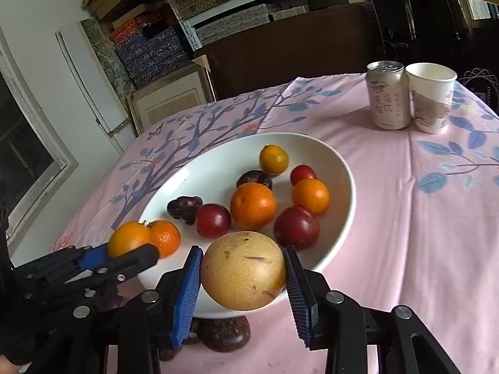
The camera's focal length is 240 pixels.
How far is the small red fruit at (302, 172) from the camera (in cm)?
26.1
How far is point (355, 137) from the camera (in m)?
0.304
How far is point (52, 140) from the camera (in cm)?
105.0
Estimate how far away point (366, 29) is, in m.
0.736
